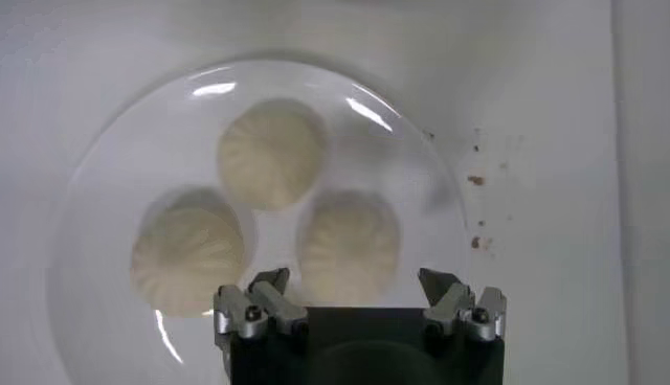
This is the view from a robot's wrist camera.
distance from camera to the spot at 116,107 = 11 inches
the spot at 64,352 range from camera = 10 inches
the spot at 482,137 distance from viewpoint = 12 inches
